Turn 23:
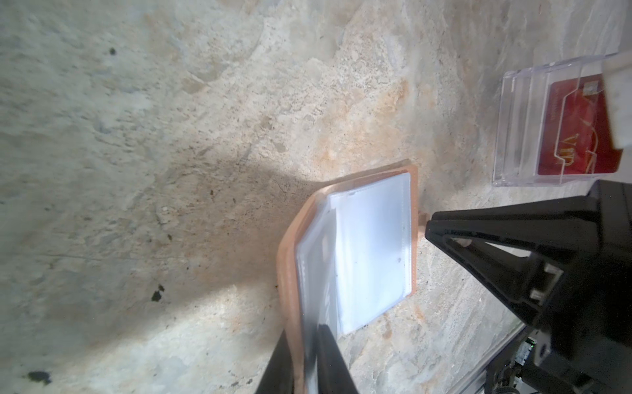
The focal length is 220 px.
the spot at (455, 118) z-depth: 186 mm.
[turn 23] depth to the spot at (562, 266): 115 mm.
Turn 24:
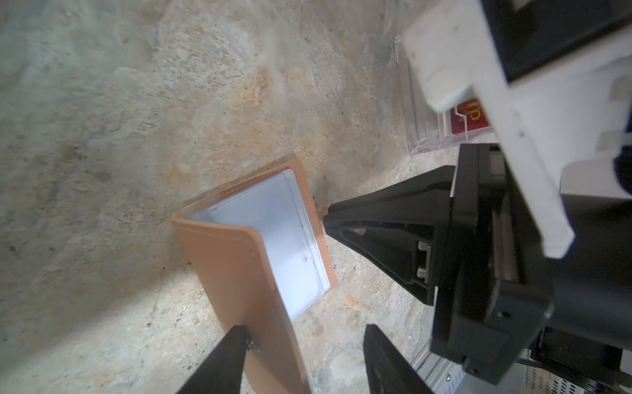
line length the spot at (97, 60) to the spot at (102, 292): 98 mm.
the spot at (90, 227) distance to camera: 99 mm.
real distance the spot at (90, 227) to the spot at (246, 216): 70 mm.
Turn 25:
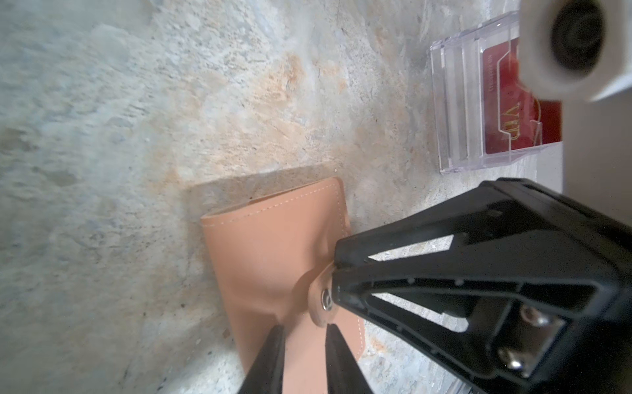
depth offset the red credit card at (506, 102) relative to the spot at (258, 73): 82 mm.
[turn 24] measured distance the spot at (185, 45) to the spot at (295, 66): 66 mm.
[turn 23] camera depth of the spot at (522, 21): 214 mm.
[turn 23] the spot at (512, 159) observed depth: 233 mm.
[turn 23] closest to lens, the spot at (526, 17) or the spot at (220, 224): The spot at (220, 224).
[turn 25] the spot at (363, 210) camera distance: 146 mm.
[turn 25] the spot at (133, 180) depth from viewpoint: 76 mm.
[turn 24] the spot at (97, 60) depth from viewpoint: 95 mm.
